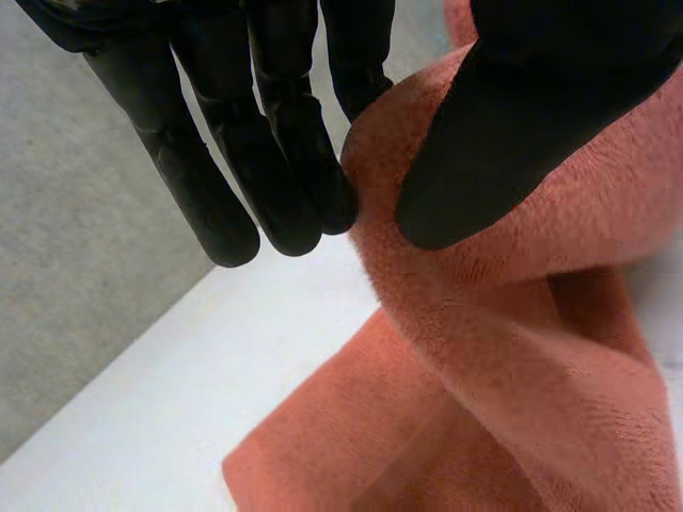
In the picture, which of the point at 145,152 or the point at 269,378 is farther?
the point at 145,152

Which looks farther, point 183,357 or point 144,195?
point 144,195

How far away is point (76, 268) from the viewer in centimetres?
64.0

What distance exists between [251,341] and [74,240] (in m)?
0.375

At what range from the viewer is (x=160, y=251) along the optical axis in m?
0.705

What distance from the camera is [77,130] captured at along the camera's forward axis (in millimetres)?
623

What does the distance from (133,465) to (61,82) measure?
54.5cm

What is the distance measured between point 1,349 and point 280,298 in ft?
1.430

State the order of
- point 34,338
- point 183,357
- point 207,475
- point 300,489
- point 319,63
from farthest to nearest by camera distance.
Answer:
point 319,63, point 34,338, point 183,357, point 207,475, point 300,489

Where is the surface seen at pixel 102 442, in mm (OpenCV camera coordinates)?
(-276, 210, 478)

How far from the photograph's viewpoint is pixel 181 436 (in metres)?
0.394

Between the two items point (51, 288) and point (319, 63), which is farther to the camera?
point (319, 63)

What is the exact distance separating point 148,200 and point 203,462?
0.479 metres

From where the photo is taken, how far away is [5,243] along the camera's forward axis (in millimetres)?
590

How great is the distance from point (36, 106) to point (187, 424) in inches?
20.18

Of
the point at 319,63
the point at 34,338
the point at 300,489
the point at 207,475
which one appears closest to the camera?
the point at 300,489

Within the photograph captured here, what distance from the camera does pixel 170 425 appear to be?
1.380 ft

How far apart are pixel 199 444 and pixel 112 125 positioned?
1.708ft

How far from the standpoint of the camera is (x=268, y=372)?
39.3cm

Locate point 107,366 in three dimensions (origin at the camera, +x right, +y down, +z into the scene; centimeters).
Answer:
(-38.0, 17.3, 67.2)

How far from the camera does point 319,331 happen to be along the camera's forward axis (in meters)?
0.397

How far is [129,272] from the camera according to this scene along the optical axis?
682 millimetres

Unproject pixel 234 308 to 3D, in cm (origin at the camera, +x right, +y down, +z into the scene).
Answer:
(-14.4, 6.5, 55.5)
